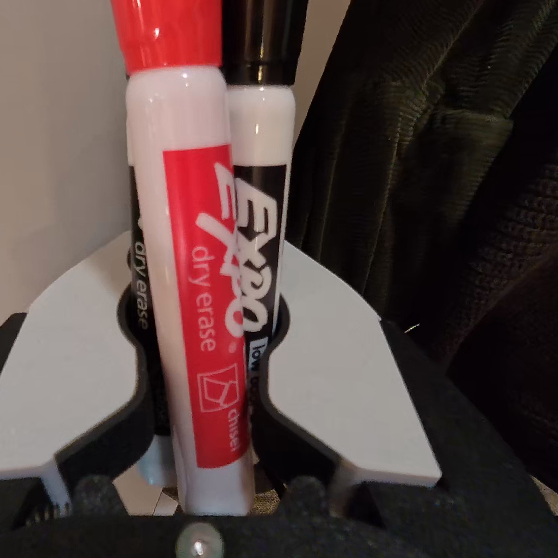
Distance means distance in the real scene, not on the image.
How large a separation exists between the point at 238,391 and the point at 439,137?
0.615 ft

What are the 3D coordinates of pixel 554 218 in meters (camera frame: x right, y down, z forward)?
(0.108, -0.025, 0.188)

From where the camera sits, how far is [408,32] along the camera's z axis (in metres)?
0.212

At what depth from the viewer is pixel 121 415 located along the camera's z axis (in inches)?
2.64

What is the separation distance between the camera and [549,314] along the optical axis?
0.218 m

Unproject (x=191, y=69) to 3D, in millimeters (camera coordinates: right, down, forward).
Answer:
(-14, -32, 59)

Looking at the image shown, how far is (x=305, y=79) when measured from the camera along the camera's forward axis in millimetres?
151

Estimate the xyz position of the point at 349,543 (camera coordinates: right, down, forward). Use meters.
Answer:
(0.008, 0.033, 0.054)

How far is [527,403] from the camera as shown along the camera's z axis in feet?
0.779

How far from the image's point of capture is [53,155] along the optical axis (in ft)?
0.402

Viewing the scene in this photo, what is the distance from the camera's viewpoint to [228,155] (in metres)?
0.067

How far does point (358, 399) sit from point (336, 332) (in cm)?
1.8

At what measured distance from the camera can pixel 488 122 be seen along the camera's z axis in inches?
8.27

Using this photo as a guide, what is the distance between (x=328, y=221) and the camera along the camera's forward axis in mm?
237
